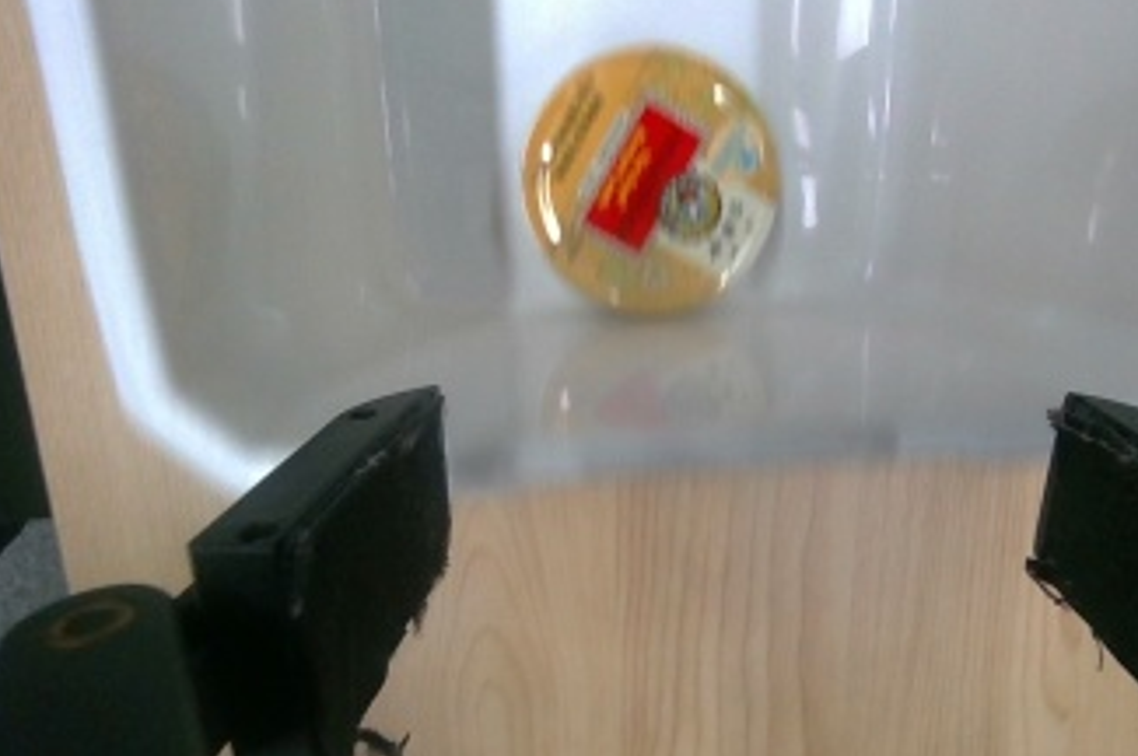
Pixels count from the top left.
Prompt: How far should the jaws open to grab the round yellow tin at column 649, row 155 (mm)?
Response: 66 millimetres

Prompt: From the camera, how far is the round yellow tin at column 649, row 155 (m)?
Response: 0.195 metres

